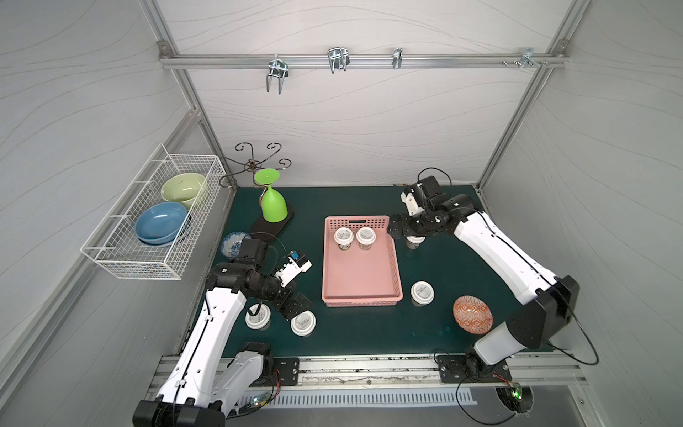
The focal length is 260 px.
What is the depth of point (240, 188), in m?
1.264
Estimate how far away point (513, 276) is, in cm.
46.5
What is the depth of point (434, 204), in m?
0.602
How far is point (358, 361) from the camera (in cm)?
77.5
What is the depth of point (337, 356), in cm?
78.0
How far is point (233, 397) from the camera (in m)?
0.515
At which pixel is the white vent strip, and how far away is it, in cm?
(321, 397), 71.3 cm
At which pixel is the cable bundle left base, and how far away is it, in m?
(264, 397), 0.700 m
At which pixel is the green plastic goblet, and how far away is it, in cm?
(274, 207), 85.4 cm
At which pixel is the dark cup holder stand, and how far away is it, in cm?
(252, 165), 85.1 cm
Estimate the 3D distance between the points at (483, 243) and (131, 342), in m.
0.881
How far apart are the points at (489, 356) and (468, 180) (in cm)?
83.2
